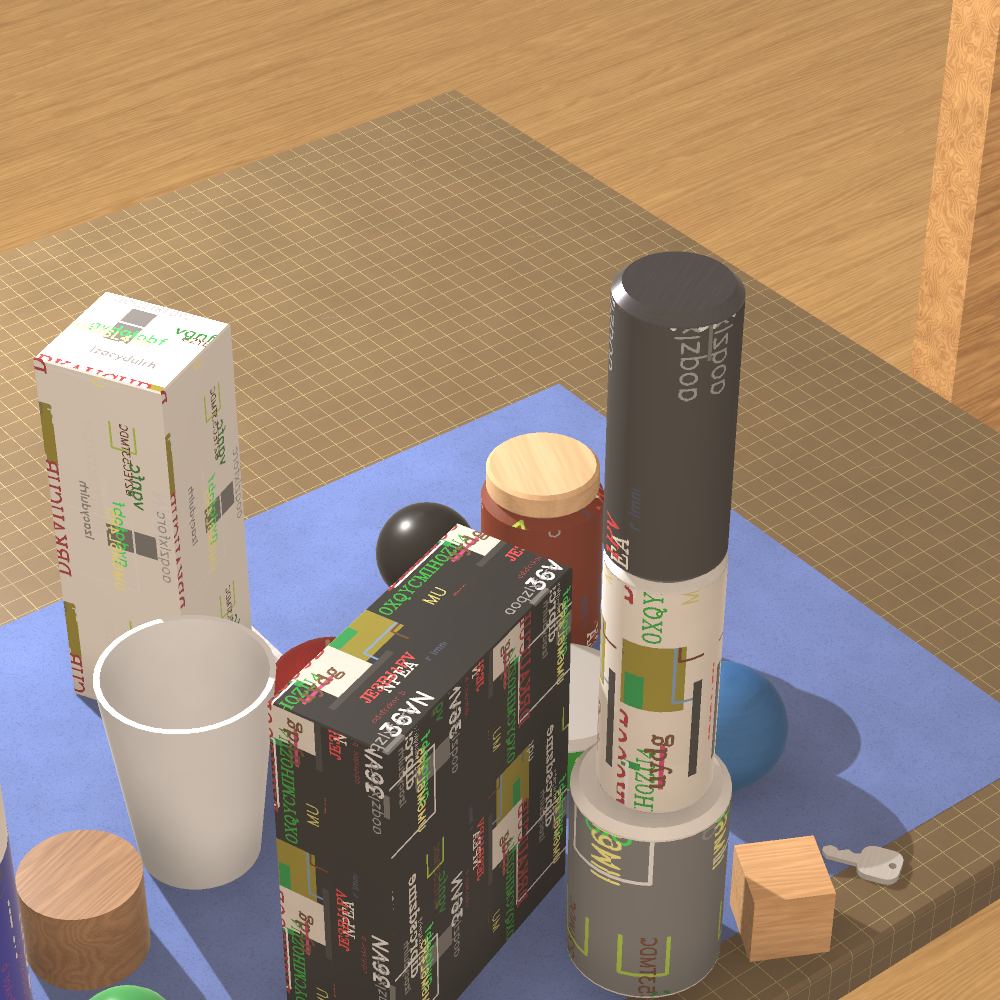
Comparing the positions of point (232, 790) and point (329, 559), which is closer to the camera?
point (232, 790)

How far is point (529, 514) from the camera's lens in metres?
1.367

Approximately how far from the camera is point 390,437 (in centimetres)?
160.3

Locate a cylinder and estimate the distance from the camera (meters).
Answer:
(83, 909), 1.219 meters

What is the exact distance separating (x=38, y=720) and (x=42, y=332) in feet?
1.239

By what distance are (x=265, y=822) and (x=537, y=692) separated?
20.5cm

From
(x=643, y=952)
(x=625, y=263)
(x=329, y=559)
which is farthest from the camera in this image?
(x=625, y=263)

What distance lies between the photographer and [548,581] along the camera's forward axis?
1179mm

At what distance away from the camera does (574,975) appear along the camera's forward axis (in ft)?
4.104

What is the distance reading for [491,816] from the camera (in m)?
1.201

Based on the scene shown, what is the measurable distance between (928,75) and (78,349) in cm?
279.4

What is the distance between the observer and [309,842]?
115.0cm

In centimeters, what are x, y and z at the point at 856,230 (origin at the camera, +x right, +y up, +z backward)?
(47.9, 36.2, -354.0)

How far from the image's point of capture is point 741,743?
1310 millimetres

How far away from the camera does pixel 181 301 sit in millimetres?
1724

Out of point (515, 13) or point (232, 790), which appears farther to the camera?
point (515, 13)

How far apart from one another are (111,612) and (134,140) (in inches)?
96.73

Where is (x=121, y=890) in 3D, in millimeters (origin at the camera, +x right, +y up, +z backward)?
(-177, -182, -1229)
